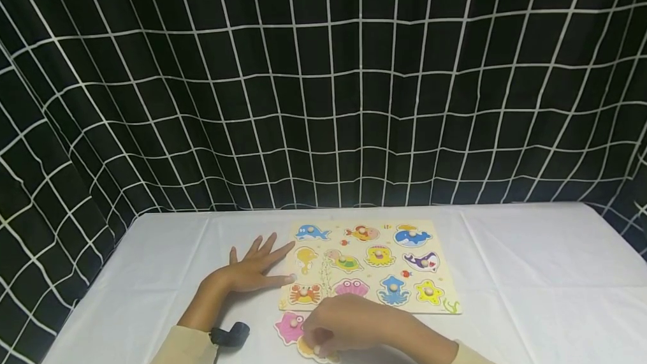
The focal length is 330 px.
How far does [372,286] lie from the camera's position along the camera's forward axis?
1.900ft

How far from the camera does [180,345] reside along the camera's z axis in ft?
1.448

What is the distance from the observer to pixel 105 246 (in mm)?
635

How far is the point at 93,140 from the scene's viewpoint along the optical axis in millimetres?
621

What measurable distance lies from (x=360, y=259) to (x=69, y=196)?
0.513m

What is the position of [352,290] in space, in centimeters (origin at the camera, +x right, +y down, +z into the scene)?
(5.0, 20.9, 58.2)

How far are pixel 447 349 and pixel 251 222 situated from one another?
0.464 m

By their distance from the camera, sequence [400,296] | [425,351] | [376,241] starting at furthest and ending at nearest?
[376,241] → [400,296] → [425,351]

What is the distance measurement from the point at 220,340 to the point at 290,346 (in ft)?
0.352

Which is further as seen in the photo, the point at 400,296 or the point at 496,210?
the point at 496,210

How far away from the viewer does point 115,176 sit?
0.682m

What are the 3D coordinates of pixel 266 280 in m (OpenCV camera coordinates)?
(-0.102, 0.194, 0.589)

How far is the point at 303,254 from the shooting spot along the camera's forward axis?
645mm

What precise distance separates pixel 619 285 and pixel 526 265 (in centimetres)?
13.4

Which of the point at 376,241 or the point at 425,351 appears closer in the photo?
the point at 425,351

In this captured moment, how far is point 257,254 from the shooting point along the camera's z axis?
2.107 ft

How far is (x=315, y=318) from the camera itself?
0.456 m

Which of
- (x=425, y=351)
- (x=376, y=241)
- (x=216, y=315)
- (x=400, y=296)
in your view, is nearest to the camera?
(x=425, y=351)

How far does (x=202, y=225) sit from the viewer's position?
0.728 metres

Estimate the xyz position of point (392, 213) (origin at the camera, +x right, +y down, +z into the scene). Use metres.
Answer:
(0.150, 0.075, 0.729)

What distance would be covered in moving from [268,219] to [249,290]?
0.658 feet

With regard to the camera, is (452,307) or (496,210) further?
(496,210)

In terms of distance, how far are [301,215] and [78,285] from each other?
0.437m
